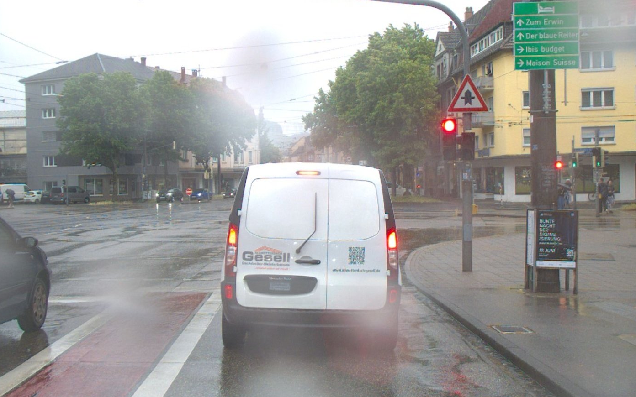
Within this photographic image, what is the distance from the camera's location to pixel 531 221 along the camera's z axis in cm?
1206

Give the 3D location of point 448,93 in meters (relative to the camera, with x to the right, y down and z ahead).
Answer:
(2.62, -2.01, 14.83)

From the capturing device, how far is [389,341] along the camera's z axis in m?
6.74

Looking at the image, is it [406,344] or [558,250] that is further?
[558,250]

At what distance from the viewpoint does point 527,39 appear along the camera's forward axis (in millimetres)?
11508

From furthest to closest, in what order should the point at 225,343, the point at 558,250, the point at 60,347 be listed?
the point at 558,250, the point at 60,347, the point at 225,343

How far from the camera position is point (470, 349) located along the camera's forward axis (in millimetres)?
6802

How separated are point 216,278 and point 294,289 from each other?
734mm

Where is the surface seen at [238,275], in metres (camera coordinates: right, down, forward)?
(-0.74, 0.69, 6.88)

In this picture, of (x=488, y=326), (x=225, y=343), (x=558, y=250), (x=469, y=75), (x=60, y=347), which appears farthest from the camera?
(x=469, y=75)

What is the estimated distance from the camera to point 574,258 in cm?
1160

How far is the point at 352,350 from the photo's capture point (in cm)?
677

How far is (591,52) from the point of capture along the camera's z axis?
11.4 meters

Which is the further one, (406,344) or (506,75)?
(506,75)

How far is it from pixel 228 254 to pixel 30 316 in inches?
101

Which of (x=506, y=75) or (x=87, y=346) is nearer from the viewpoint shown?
(x=87, y=346)

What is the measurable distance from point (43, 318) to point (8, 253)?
1053mm

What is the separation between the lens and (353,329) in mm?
6882

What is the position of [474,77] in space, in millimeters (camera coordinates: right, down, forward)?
(3124, -2302, 14722)

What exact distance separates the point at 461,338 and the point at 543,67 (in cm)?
524

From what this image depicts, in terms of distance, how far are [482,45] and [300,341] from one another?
6929 mm

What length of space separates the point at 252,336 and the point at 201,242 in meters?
0.94

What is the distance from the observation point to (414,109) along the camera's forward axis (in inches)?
2446
